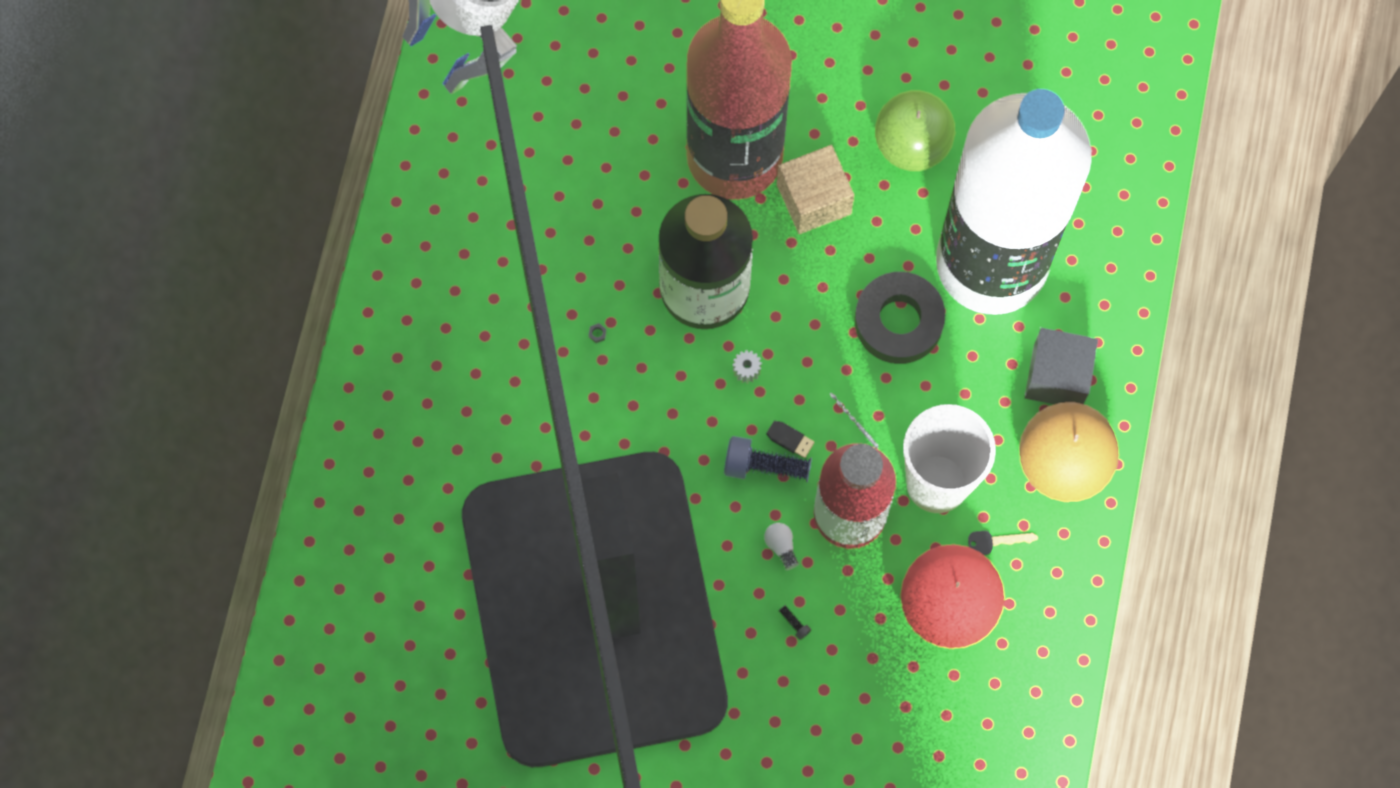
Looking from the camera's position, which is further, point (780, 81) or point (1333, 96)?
point (1333, 96)

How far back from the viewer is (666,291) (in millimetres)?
2083

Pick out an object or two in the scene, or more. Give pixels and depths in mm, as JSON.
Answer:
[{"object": "cup", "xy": [946, 456], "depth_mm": 2087}, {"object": "plug", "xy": [789, 438], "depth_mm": 2089}]

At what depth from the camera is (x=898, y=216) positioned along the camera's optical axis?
7.048ft

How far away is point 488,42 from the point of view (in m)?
1.697

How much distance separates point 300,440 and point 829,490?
418 mm

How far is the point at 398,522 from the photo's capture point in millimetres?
2078

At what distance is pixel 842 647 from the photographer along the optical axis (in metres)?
2.054

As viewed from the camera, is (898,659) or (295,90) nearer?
(898,659)

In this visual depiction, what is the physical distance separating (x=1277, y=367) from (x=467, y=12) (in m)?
1.280

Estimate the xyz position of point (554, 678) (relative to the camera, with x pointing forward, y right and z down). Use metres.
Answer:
(2.036, -0.108, 0.211)

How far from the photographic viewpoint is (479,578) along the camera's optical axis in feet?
6.747

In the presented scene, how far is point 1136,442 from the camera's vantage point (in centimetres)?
209.9

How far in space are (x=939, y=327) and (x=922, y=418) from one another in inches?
5.01

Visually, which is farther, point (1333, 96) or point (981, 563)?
point (1333, 96)

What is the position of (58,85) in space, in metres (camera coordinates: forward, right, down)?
(1.880, -0.438, -0.211)

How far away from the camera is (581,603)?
2.052 m

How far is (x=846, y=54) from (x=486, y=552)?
0.493 metres
